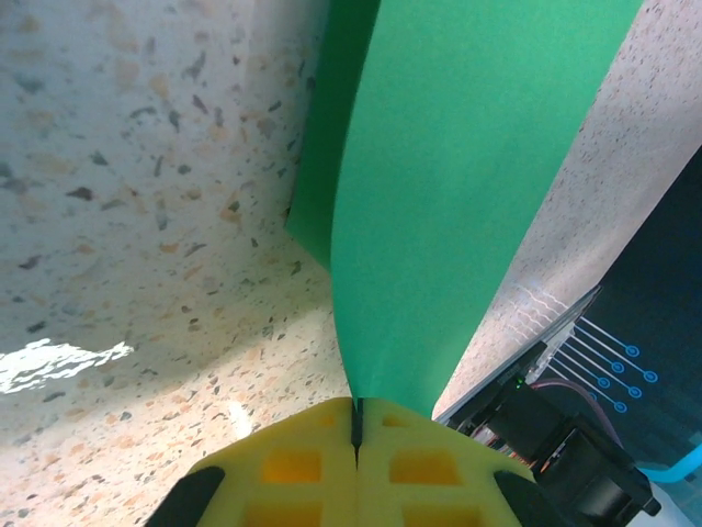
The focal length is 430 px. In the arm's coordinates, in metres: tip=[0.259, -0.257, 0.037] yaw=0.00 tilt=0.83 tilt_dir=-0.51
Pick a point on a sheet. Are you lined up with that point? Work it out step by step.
Sheet: pixel (461, 198)
Spot straight below the gripper: (281, 340)
Gap right in the picture ≈ 0.053 m
Gap up in the picture ≈ 0.021 m
Picture right, in the arm's axes = (cos(yaw), sin(yaw)) = (cos(0.00), sin(0.00)) = (1.000, 0.000)
Picture up, in the arm's axes = (-sin(yaw), cos(yaw)) = (0.000, 1.000)
Move = gap right · picture right + gap up · picture up = 0.053 · (1.000, 0.000) + 0.021 · (0.000, 1.000) = (0.053, 0.021) m
New position = tip + move = (0.259, -0.257) + (0.053, 0.021) = (0.312, -0.236) m
Distance to move = √(0.053² + 0.021²) = 0.057 m
Lined up (within 0.02 m)? 0.057 ≥ 0.02, so no
